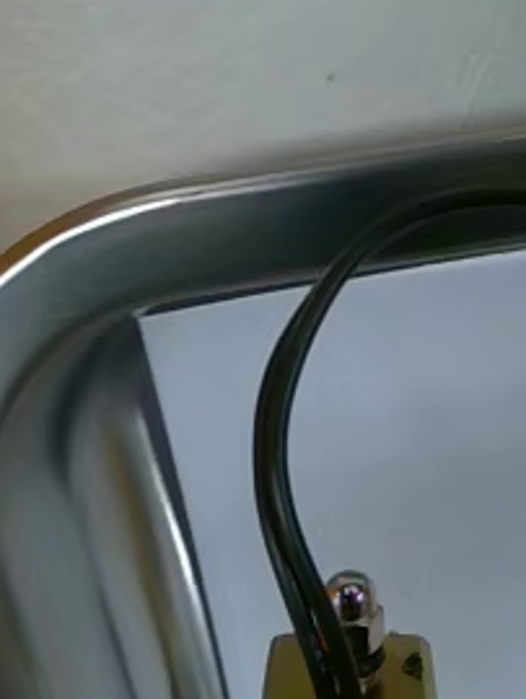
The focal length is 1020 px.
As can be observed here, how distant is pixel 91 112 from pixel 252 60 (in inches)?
0.86

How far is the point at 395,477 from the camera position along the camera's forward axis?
0.499ft

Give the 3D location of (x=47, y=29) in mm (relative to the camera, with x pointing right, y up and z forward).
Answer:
(-27, 40, 129)

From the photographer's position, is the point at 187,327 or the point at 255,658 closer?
the point at 187,327

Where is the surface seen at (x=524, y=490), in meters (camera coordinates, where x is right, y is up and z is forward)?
(0.040, -0.022, 0.153)

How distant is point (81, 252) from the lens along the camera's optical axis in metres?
0.11

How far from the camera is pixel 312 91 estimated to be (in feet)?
0.43

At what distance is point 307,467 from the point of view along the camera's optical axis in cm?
15.1

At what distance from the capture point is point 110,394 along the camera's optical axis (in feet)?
0.46

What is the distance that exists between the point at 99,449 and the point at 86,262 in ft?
0.13

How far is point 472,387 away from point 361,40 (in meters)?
0.05

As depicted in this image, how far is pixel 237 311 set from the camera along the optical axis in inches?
5.55

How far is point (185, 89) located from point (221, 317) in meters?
0.03

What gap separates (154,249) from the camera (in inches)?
4.27

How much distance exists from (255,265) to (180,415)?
0.04m

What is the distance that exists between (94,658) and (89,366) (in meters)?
0.04

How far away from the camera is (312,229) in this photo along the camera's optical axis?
0.11 m

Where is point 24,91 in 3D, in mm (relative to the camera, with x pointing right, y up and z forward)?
(-30, 33, 132)

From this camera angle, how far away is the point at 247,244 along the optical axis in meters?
0.11
